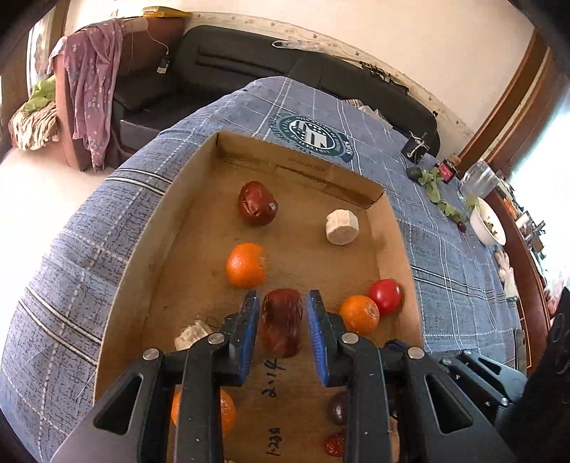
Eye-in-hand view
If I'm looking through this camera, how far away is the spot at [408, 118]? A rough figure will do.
41 inches
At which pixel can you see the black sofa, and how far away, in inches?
[249, 61], 37 inches
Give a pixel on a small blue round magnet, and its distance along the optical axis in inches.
small blue round magnet not found
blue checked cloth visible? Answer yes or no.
yes
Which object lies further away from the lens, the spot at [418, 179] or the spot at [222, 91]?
the spot at [222, 91]
